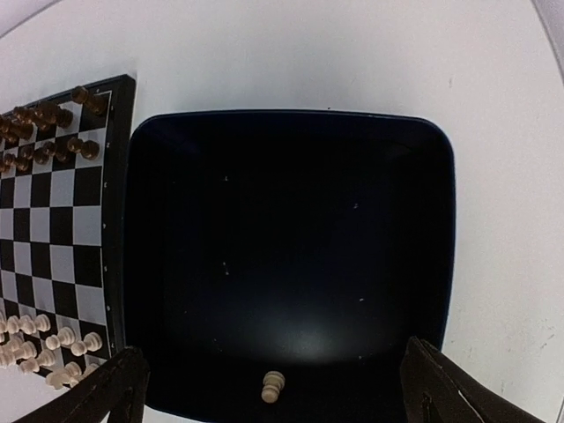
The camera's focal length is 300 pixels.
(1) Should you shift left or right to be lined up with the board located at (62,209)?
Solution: left
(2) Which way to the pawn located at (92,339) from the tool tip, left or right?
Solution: left
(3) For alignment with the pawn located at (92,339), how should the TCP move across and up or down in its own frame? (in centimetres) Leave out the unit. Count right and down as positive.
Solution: (-14.6, 9.2)
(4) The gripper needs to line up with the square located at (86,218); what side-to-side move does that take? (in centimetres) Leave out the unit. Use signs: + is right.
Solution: -14.9
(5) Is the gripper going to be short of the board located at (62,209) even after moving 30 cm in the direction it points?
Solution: Nope.
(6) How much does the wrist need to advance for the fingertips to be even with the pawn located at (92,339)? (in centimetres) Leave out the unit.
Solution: 7.4
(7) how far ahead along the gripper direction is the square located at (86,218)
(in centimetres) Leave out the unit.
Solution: 12.8
